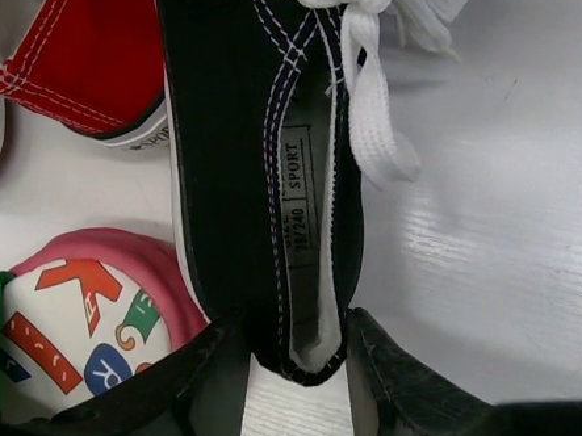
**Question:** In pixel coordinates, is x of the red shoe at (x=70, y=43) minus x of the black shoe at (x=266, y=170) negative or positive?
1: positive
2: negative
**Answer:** 2

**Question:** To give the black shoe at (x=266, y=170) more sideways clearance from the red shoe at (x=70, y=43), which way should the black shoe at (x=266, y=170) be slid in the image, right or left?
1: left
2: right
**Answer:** 2

